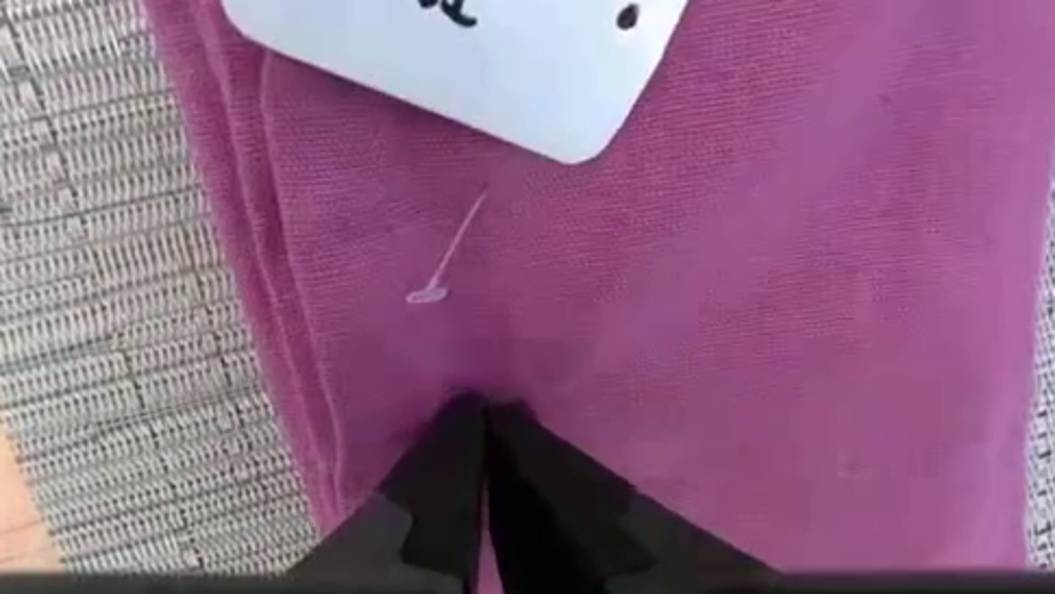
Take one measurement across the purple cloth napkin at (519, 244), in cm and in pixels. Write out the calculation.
Actual span ~ 12.3 cm
Edge pixels: (225, 244), (1040, 244)
Apparent span = 1040 - 225 = 815 px
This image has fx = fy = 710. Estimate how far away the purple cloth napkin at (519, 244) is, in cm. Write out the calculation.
Depth = focal length * actual span / apparent span = 710 * 12.3 / 815 = 10.7 cm
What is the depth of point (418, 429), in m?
0.106
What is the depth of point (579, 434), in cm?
11.1
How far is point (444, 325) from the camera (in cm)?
10.1
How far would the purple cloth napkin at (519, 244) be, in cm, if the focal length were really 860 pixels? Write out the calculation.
Depth = focal length * actual span / apparent span = 860 * 12.3 / 815 = 13.0 cm
